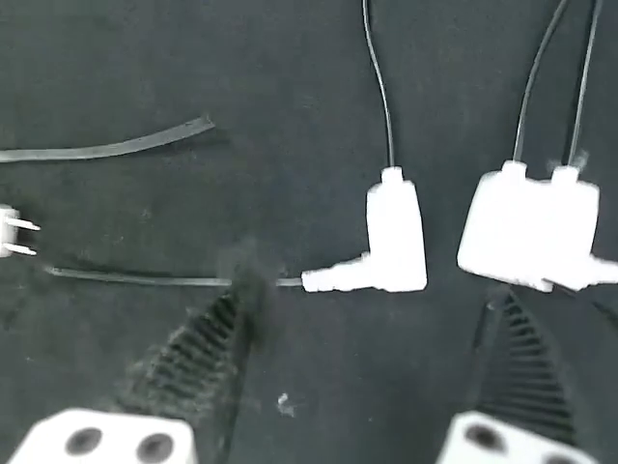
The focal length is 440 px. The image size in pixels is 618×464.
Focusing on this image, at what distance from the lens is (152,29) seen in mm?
212

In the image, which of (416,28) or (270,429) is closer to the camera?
(416,28)

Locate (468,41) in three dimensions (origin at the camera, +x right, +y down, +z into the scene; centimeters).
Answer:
(8.2, -9.2, 22.0)

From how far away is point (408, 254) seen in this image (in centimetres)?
20.8

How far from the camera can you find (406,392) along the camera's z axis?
0.793 ft

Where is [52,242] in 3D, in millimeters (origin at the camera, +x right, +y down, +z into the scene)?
(-127, 8, 222)

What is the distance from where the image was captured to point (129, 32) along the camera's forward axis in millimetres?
211

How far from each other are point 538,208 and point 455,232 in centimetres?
4.1

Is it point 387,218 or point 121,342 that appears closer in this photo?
point 387,218

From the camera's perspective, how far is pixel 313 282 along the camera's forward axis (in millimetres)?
231

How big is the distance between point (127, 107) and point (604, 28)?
0.800ft

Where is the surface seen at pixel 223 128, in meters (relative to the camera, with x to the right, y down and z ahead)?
(-0.040, -0.049, 0.219)

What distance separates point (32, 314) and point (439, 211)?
0.218m

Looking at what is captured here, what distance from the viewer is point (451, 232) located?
232 mm

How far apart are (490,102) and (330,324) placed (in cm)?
14.1

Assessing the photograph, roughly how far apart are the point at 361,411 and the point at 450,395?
50mm

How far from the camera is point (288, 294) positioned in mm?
232

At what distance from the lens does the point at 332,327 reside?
0.235 metres

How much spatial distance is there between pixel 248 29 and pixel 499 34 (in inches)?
4.92

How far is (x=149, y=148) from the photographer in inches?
8.61

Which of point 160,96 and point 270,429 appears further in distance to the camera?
point 270,429
